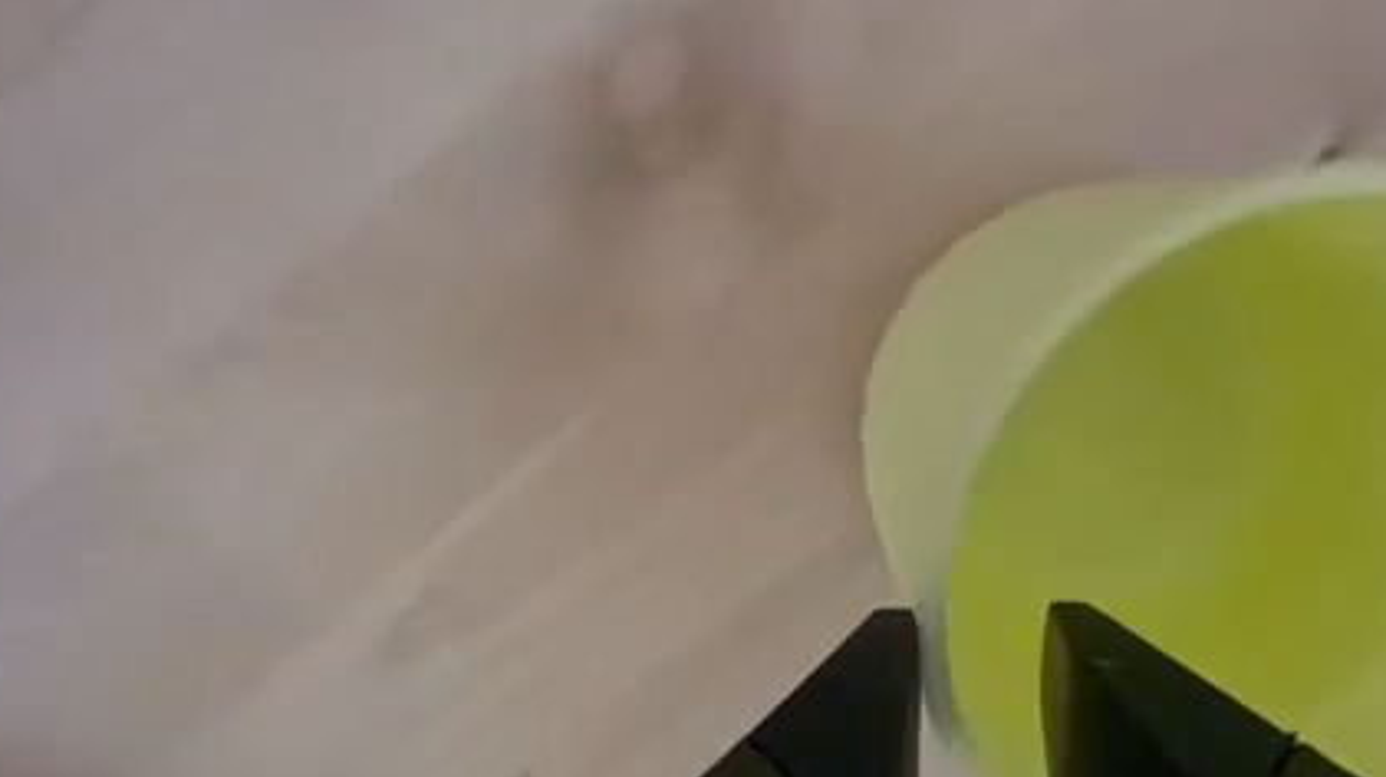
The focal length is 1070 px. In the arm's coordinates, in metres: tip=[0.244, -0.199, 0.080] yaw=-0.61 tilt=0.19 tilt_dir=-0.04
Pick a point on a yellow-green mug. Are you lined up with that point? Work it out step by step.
Yellow-green mug: at (1295, 416)
Where the gripper would land: (835, 457)
Gap right in the picture ≈ 0.074 m
Gap up in the picture ≈ 0.010 m
Picture right, in the arm's axes = (cos(yaw), sin(yaw)) = (cos(-0.61), sin(-0.61)) = (0.820, -0.573)
Picture up, in the arm's axes = (-sin(yaw), cos(yaw)) = (0.573, 0.820)
Move = gap right × picture right + gap up × picture up = 0.074 × (0.820, -0.573) + 0.010 × (0.573, 0.820) = (0.066, -0.034) m
New position = tip + move = (0.244, -0.199) + (0.066, -0.034) = (0.310, -0.233) m
Length of the move = √(0.066² + (-0.034)²) = 0.074 m
Lined up (within 0.02 m)? 0.074 ≥ 0.02, so no
